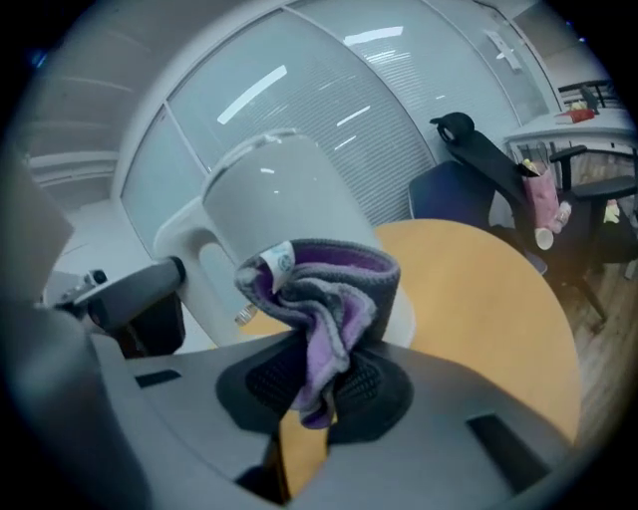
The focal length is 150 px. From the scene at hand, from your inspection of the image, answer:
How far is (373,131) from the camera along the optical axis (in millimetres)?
592

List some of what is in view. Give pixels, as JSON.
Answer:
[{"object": "bunched purple-grey cloth", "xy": [324, 299]}]

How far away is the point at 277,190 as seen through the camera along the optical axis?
0.093 metres

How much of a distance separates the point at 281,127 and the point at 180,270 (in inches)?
33.00

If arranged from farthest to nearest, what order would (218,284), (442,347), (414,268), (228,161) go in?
1. (218,284)
2. (414,268)
3. (442,347)
4. (228,161)

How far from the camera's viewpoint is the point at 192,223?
95 millimetres

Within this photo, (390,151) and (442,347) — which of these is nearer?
(442,347)

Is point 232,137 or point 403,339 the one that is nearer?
point 403,339

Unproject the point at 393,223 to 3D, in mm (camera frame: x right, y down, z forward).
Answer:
(267, -114, 512)

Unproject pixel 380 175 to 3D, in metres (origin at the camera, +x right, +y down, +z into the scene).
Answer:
(0.300, -0.394, 0.671)

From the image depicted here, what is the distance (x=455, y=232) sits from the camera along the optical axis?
0.264 m

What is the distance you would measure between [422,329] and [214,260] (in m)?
1.117

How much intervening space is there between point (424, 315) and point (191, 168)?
1.237 m

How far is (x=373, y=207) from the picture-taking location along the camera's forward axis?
734 millimetres

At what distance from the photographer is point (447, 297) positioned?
0.177m

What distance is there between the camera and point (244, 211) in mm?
94

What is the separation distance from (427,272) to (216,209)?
0.312 m

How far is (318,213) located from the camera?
10.6cm
